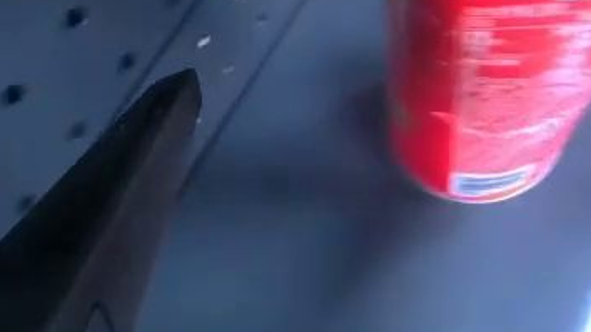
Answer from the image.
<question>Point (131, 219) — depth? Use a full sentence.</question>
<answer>The camera sees point (131, 219) at a depth of 97mm.</answer>
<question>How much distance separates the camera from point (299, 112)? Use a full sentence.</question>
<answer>The range from the camera to point (299, 112) is 222mm.</answer>
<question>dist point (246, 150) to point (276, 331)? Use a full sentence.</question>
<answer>In the real scene, point (246, 150) and point (276, 331) are separated by 69mm, point to point.</answer>
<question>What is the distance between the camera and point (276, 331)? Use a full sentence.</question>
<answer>The range from the camera to point (276, 331) is 201mm.</answer>
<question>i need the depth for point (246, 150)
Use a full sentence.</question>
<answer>Relative to the camera, point (246, 150) sits at a depth of 220mm.</answer>
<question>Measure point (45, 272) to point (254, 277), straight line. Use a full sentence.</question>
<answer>The real-world distance between point (45, 272) and point (254, 277) is approximately 131mm.</answer>
